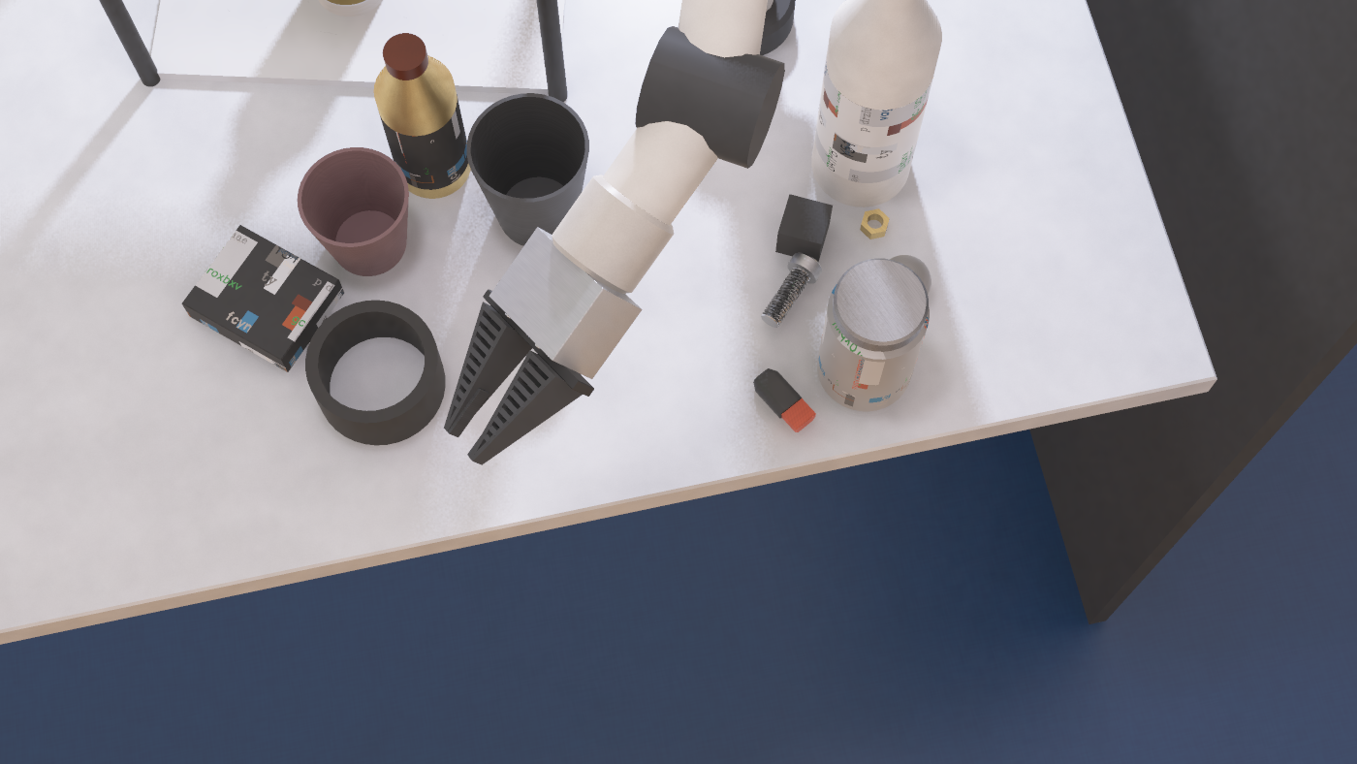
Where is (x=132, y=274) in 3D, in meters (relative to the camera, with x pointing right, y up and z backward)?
(-0.411, 0.081, -1.395)

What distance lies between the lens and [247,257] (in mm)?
1372

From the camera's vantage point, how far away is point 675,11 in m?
1.479

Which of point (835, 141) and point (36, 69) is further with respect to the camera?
point (36, 69)

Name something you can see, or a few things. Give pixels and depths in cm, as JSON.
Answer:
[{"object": "jar", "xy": [872, 334], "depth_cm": 123.9}, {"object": "cup", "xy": [357, 208], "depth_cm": 140.5}]

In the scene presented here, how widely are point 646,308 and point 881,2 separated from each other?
309mm

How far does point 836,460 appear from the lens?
134.9 centimetres

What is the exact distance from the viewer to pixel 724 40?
39.20 inches

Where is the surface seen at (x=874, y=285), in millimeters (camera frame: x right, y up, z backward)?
(133, 65, -1252)

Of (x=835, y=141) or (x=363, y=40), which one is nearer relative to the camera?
(x=835, y=141)

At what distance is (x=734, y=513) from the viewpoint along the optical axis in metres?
2.148

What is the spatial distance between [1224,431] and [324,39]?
809 mm

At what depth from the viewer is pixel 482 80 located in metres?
1.445

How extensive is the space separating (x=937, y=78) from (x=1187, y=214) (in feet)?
0.847

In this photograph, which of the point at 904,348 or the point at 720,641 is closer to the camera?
the point at 904,348

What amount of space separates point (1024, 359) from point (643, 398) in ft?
0.930

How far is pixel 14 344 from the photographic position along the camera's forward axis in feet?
4.511

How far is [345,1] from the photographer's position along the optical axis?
4.743 feet
